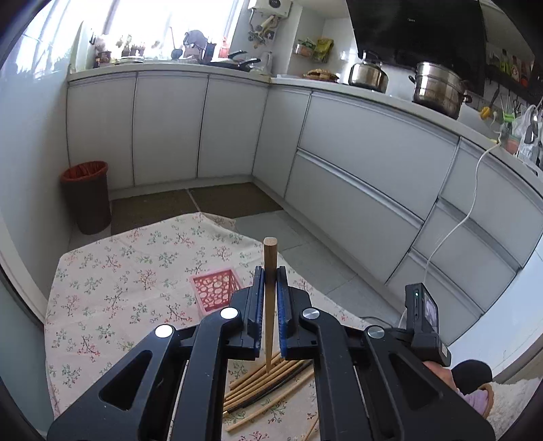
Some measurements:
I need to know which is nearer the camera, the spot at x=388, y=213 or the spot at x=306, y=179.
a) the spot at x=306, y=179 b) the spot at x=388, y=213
b
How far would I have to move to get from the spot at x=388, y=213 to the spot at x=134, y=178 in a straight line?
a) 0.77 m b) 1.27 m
b
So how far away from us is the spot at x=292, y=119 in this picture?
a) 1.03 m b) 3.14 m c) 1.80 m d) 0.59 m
a
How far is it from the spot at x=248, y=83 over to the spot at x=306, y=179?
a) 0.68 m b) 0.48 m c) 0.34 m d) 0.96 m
a
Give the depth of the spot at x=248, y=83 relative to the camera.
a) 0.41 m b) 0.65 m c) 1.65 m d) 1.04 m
d
